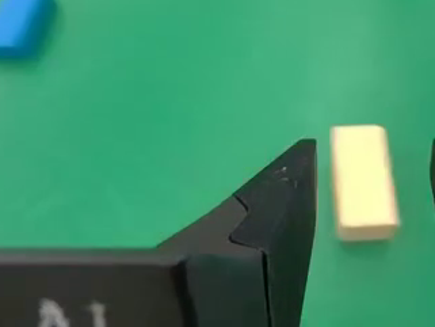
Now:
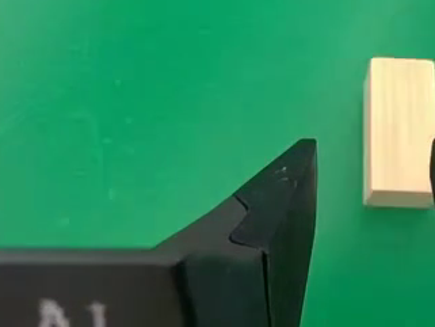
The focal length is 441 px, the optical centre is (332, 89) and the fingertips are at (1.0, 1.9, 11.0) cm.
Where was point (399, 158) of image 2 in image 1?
[363, 199]
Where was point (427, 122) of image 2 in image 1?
[382, 172]
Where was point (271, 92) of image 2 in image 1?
[257, 160]
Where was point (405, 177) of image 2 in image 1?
[370, 214]
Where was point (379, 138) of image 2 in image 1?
[346, 186]
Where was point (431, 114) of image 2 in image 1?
[385, 165]
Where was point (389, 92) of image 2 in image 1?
[349, 150]
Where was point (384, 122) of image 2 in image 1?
[348, 172]
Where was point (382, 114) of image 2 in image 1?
[346, 168]
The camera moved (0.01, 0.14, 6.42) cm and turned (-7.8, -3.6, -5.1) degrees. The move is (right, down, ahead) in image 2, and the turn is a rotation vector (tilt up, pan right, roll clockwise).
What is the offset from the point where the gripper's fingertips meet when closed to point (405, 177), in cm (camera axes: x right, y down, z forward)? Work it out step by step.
Match in image 1: (370, 214)
Lens distortion: small
Corrected for the turn = (370, 214) rotated by (7.8, 3.6, 5.1) degrees = (388, 156)
Parallax in y = 156 - 177 = -21 px
Pixels from centre = 156 - 89 = 67 px
Depth = (focal length * move down - pixels from centre * move ahead) / parallax = (441 * 0.14 - 67 * 6.42) / (-21) = (61.74 - 430.14) / (-21) = -368.4 / (-21) = 17.5 cm
Right of the camera = (x - centre x) * depth / focal length = (405 - 332) * 17.5 / 441 = 2.9 cm
Down from the camera = (y - centre y) * depth / focal length = (177 - 89) * 17.5 / 441 = 3.5 cm
From the fingertips = (right, down, depth) - fingertips = (2.9, 3.5, 17.5) - (1.0, 1.9, 11.0) = (1.9, 1.6, 6.5) cm
Is that point where the fingertips would close? no
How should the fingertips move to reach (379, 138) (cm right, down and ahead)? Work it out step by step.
Match in image 1: (346, 186)
Lens distortion: small
Corrected for the turn = (346, 186) rotated by (7.8, 3.6, 5.1) degrees = (367, 127)
Parallax in x = 367 - 379 = -12 px
Pixels from centre = 367 - 332 = 35 px
Depth = (focal length * move right - pixels from centre * move ahead) / parallax = (441 * 0.01 - 35 * 6.42) / (-12) = (4.41 - 224.7) / (-12) = -220.29 / (-12) = 18.4 cm
Right of the camera = (x - centre x) * depth / focal length = (379 - 332) * 18.4 / 441 = 2.0 cm
Down from the camera = (y - centre y) * depth / focal length = (138 - 89) * 18.4 / 441 = 2.0 cm
From the fingertips = (right, down, depth) - fingertips = (2.0, 2.0, 18.4) - (1.0, 1.9, 11.0) = (1.0, 0.1, 7.4) cm
Is that point where the fingertips would close? no
